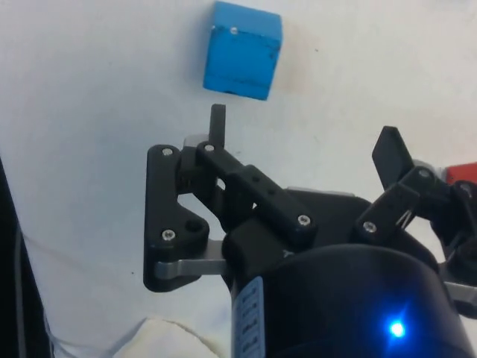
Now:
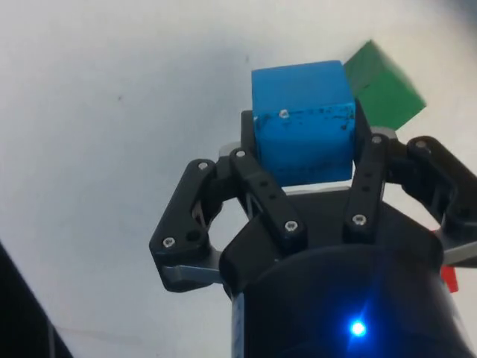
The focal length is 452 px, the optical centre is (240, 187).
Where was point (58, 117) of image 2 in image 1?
out of view
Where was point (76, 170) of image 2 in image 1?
out of view
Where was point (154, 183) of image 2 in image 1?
[195, 25]
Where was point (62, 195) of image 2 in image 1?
[73, 17]
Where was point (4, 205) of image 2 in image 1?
out of view
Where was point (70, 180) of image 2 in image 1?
out of view
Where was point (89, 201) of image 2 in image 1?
[105, 35]
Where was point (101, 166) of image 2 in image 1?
out of view
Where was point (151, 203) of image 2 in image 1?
[183, 56]
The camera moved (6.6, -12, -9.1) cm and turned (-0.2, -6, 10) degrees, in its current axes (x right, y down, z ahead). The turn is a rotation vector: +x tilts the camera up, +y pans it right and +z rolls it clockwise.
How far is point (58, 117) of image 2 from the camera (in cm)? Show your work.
In image 1: out of view, so can't triangulate
Estimated depth: about 40.2 cm
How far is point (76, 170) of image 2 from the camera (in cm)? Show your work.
In image 1: out of view, so can't triangulate
Estimated depth: about 44.0 cm
